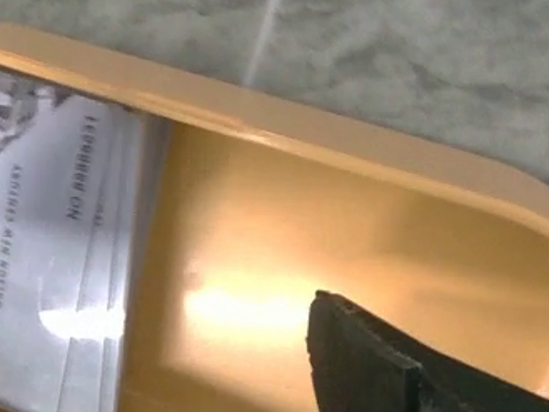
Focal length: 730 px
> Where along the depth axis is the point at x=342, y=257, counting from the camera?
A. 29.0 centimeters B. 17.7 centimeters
B.
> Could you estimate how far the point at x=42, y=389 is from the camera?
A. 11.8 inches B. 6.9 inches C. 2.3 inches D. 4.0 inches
B.
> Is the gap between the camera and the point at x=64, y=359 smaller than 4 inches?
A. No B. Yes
A.
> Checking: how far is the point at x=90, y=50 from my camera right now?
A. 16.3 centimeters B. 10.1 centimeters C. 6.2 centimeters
A.
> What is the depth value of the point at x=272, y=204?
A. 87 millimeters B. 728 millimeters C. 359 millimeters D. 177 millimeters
D.
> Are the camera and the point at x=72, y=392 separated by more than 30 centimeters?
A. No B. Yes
A.
